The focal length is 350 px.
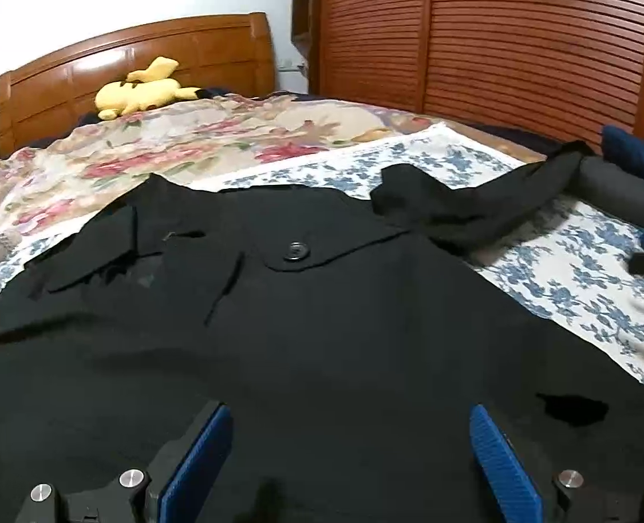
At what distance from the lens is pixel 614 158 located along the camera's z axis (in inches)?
13.58

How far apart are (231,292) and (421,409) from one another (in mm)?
161

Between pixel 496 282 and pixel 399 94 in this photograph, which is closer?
pixel 496 282

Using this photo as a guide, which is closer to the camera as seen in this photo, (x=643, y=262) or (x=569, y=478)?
(x=569, y=478)

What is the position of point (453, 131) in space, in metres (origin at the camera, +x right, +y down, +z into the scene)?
(0.243, -0.256, 0.613)

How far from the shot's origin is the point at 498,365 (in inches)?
6.46

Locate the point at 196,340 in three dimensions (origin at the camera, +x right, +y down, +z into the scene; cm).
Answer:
(-7.6, 4.5, 19.9)

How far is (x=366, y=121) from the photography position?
721 millimetres

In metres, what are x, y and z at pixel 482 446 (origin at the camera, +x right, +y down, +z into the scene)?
(0.049, 0.056, 0.089)

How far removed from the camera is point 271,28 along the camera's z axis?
1.566m

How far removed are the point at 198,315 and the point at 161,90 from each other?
1.398m

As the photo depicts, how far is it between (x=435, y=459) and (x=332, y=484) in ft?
0.146

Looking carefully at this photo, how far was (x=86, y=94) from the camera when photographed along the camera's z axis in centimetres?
116.9

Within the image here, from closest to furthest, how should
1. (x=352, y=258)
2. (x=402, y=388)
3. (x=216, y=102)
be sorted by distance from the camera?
(x=402, y=388), (x=352, y=258), (x=216, y=102)

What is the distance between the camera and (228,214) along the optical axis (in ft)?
1.126

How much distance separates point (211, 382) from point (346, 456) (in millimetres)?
79

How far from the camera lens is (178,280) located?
0.846ft

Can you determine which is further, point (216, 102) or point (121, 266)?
point (216, 102)

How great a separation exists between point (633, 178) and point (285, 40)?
1811 mm

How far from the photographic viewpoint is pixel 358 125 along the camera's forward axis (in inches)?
28.28

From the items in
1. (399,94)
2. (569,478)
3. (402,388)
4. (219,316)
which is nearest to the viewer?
(569,478)

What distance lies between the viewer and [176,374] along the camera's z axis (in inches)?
6.77

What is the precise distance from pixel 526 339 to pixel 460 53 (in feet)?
2.913
